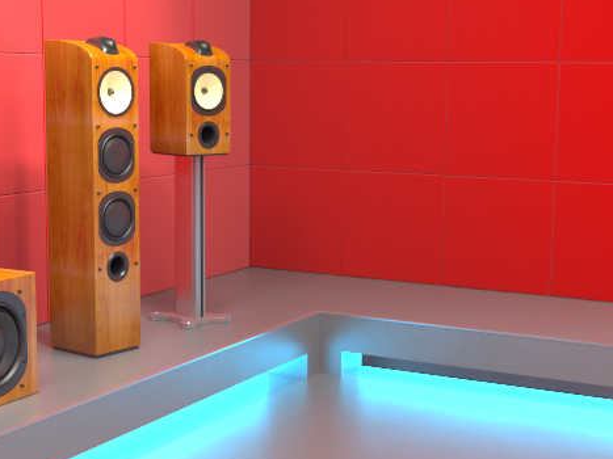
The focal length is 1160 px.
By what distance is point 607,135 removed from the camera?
483 cm

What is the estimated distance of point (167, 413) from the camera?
3720 mm

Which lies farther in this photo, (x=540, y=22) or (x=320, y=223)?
(x=320, y=223)

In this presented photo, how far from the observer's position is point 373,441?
3.80 m

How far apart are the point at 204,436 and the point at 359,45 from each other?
2.19m

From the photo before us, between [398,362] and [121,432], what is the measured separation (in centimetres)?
154

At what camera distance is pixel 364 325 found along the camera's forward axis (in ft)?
14.9

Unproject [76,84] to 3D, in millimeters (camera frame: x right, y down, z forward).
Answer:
(-740, -467, 3756)

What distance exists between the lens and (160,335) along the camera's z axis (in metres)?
4.20

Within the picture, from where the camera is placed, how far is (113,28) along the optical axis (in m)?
4.62

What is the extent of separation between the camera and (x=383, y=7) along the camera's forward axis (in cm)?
523

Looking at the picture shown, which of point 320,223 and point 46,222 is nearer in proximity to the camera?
point 46,222

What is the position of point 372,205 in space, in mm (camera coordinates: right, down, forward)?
(302, -112, 5361)

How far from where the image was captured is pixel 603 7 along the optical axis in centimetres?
478

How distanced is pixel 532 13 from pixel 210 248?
69.9 inches

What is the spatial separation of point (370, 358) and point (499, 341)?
2.19 feet

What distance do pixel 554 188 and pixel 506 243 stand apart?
0.33 metres

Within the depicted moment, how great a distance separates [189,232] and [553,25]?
1.79m

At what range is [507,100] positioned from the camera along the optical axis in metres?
5.01

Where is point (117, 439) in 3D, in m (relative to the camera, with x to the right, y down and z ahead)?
(-0.62, 0.69, 3.79)

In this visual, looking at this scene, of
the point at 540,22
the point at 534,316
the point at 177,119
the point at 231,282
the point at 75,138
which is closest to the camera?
the point at 75,138

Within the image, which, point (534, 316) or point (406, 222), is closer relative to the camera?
point (534, 316)

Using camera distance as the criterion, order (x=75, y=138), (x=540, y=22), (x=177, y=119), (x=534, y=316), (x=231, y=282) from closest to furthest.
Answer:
(x=75, y=138)
(x=177, y=119)
(x=534, y=316)
(x=540, y=22)
(x=231, y=282)
